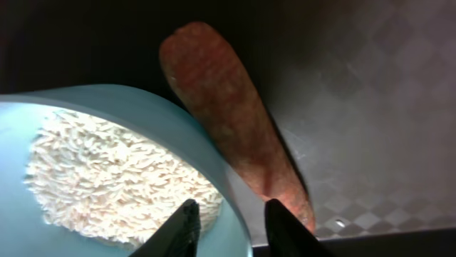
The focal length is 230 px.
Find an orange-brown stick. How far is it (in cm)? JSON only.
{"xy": [209, 81], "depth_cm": 7.5}
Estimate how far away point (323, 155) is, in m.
0.115
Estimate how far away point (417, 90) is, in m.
0.098
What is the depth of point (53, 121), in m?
0.088
